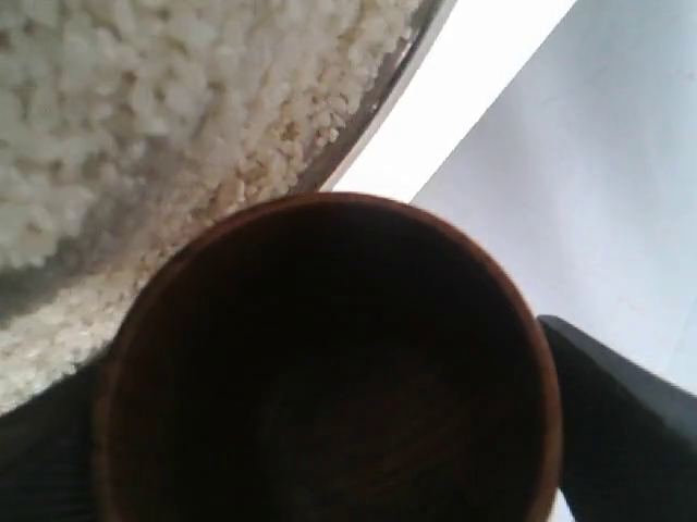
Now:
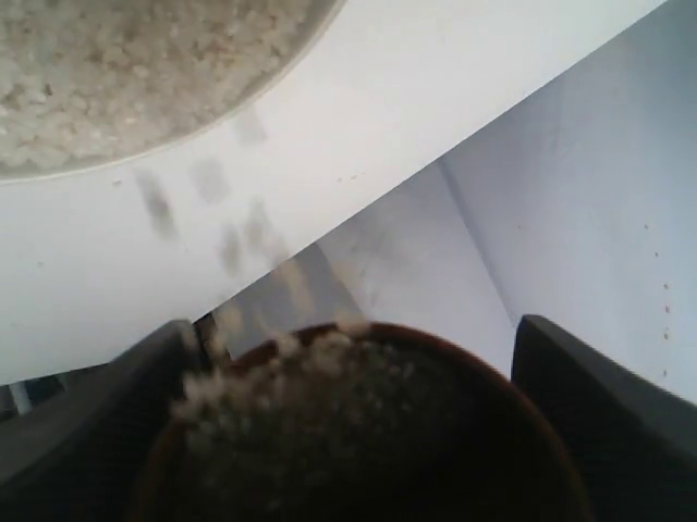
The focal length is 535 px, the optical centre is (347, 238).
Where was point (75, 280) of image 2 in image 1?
out of view
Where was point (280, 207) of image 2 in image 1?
out of view
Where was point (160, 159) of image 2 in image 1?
out of view
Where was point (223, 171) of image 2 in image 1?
out of view
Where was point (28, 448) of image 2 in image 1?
on the gripper
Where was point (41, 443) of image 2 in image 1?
on the gripper
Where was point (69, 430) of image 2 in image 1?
on the gripper
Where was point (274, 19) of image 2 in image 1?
moved
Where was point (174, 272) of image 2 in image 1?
out of view
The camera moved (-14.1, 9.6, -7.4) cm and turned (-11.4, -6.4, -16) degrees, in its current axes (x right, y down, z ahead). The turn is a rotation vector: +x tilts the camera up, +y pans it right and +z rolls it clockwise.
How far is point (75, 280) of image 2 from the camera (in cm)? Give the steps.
Same point in image 1: out of view, so can't triangulate
Estimated depth ≈ 34.3 cm
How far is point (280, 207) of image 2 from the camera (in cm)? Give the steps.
Same point in image 1: out of view, so can't triangulate
Estimated depth ≈ 39.3 cm
